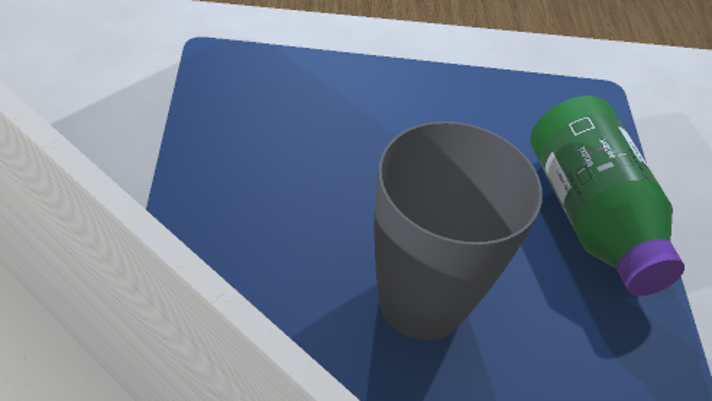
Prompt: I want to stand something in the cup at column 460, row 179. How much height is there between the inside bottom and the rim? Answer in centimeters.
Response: 8.9

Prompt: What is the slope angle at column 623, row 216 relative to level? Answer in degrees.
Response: 44

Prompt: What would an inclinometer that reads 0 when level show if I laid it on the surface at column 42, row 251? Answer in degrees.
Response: 90

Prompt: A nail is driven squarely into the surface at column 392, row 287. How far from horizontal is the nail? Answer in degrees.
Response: 10

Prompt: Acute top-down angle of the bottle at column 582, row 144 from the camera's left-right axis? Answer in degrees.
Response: 76

